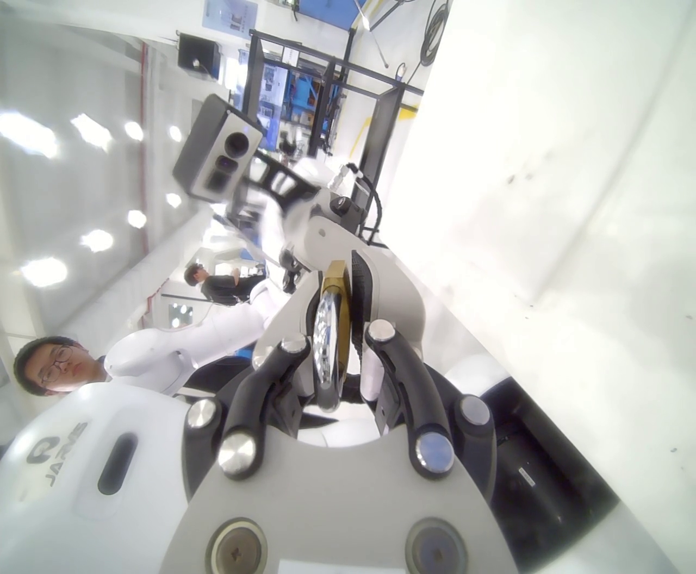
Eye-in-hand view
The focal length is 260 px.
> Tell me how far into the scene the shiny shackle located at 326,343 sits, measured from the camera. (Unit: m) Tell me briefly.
0.08 m or so.
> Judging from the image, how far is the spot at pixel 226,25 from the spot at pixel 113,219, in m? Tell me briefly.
Best guess: 3.43 m.
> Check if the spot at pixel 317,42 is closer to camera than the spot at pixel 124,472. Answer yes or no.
No.
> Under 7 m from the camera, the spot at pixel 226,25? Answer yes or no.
Yes.
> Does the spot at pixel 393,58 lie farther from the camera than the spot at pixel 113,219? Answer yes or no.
No.
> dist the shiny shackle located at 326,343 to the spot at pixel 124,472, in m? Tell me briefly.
Just about 0.36 m.
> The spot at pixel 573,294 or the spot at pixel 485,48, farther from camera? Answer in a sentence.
I think the spot at pixel 485,48.
